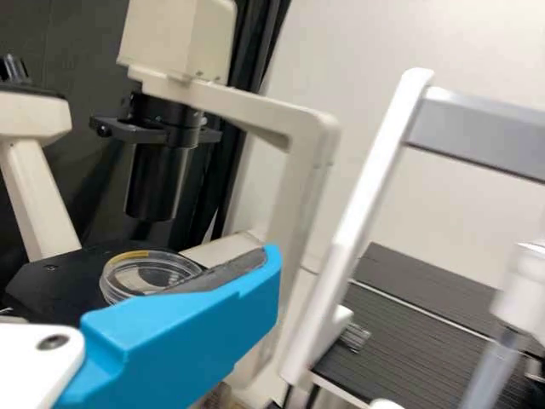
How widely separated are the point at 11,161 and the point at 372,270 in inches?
19.79

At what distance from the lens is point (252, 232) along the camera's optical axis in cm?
108.2

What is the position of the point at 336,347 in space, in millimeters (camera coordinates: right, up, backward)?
(63, -140, -377)

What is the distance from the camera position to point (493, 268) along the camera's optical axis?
83.5 cm

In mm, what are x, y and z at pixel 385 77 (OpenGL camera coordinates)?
(255, 287, -873)

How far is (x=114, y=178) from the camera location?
35.82 inches

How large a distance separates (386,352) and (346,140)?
0.627 m

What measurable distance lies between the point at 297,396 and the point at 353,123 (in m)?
0.704

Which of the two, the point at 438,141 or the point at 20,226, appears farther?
the point at 20,226

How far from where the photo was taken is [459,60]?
2.647ft

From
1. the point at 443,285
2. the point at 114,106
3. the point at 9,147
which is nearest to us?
the point at 9,147

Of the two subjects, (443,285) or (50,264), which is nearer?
(50,264)

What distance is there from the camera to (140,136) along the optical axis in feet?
0.880

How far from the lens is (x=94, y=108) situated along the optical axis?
2.606 ft

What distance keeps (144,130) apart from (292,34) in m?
0.785

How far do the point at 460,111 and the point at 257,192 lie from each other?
787mm

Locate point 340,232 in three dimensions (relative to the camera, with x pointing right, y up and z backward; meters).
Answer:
(0.054, -0.023, -0.306)

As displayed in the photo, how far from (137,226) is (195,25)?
866 mm

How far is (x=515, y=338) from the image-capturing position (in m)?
0.278

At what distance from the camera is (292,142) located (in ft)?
0.823

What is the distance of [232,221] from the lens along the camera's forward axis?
1.102 metres

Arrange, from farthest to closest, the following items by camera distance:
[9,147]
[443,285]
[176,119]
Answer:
[443,285] → [9,147] → [176,119]
